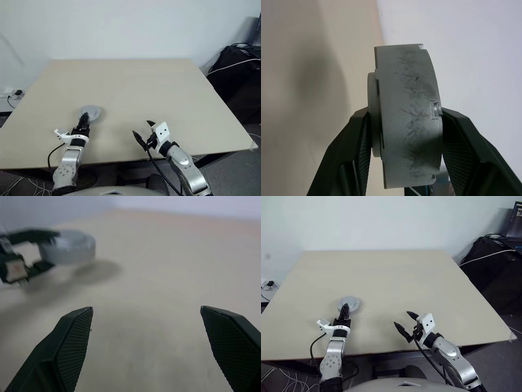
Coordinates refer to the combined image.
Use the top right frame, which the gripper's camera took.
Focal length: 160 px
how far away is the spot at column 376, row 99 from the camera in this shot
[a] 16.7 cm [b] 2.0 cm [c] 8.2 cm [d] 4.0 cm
c
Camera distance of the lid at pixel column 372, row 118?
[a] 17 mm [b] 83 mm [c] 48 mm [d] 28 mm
b
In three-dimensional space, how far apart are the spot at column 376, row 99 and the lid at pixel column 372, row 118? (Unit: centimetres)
1.0 cm.
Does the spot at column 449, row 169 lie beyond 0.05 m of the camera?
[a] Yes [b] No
a
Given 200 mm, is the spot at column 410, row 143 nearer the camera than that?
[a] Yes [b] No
a
